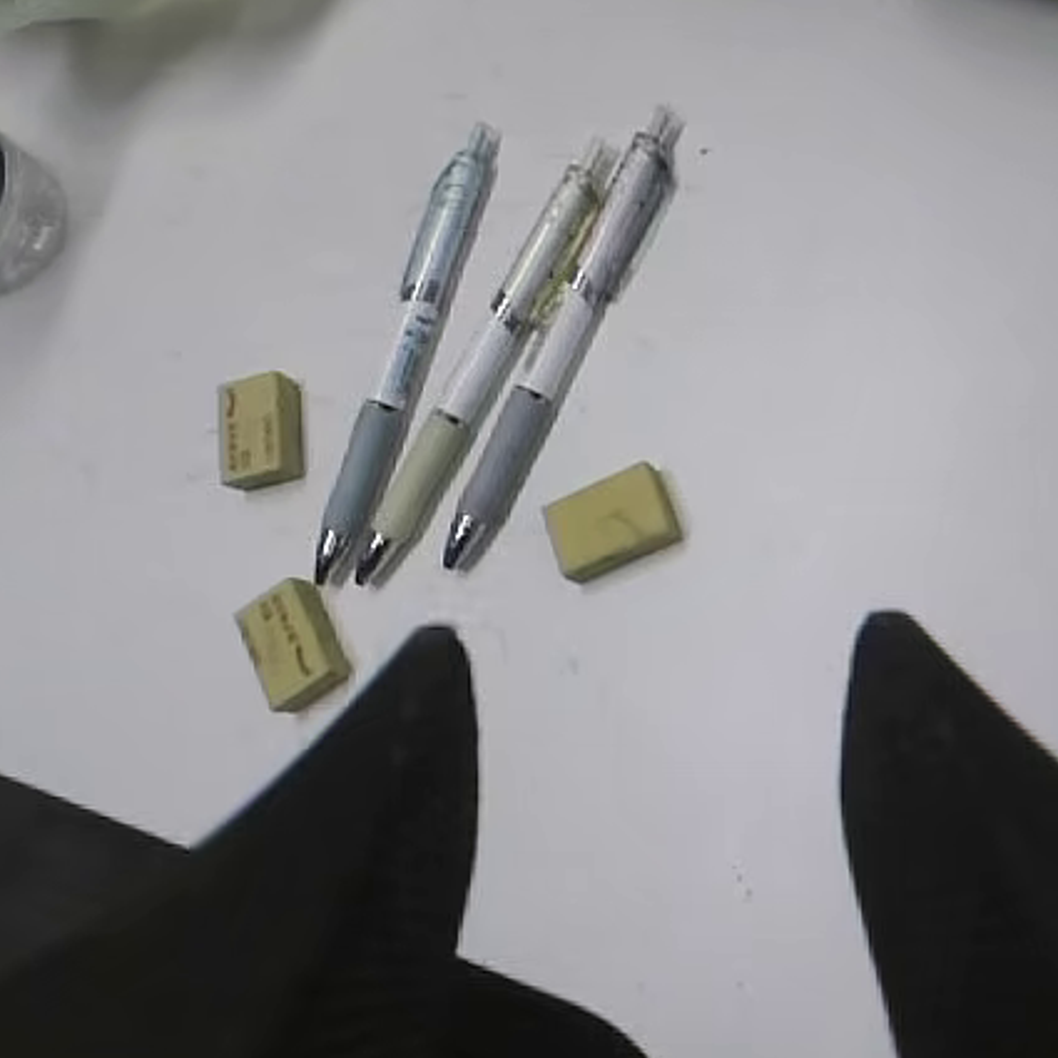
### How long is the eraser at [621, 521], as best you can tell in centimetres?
3.3 centimeters

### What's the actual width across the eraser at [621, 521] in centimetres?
2.1 centimeters

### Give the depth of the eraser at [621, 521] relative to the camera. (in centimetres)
30.8 centimeters

